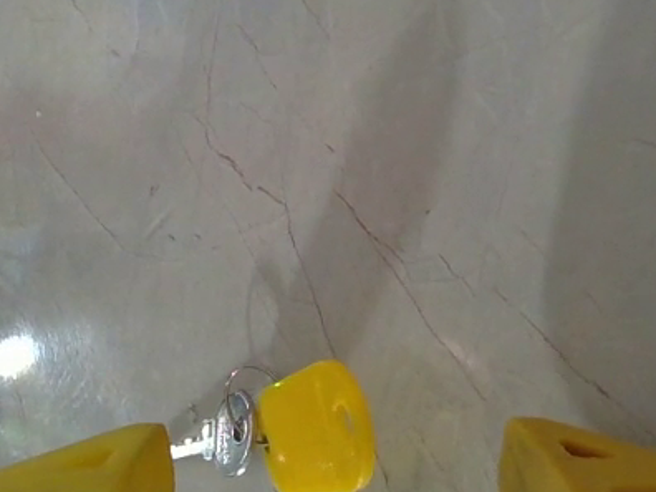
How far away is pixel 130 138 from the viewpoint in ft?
0.615

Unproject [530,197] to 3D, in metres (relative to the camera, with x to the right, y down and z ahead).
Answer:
(0.031, -0.007, 0.099)

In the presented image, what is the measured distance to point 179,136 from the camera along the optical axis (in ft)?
0.555

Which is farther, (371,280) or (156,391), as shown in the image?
(156,391)

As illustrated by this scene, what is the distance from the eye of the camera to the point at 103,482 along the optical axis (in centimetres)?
7.5

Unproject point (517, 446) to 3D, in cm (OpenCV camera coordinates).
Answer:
(2.5, 2.6, 8.6)

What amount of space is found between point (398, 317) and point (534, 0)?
57 mm

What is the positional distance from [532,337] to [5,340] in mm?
223

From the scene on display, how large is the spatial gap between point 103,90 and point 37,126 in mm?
54

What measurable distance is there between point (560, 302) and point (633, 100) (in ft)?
0.100

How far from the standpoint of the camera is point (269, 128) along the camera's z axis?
0.471ft

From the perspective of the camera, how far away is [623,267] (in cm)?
9.0

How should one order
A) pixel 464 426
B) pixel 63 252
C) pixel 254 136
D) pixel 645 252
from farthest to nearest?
pixel 63 252 → pixel 254 136 → pixel 464 426 → pixel 645 252

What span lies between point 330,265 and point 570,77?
0.188 feet

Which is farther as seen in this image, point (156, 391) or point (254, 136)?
point (156, 391)

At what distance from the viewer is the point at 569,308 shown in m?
0.096

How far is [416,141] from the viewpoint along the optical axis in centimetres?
11.5

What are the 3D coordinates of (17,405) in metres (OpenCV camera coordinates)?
(-0.117, 0.060, 0.246)

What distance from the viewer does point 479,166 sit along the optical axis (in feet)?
0.347

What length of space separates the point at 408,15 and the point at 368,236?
4.1 centimetres

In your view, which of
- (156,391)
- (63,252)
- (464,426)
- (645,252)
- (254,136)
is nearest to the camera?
(645,252)

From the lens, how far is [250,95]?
148 mm

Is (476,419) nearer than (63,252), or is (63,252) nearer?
(476,419)
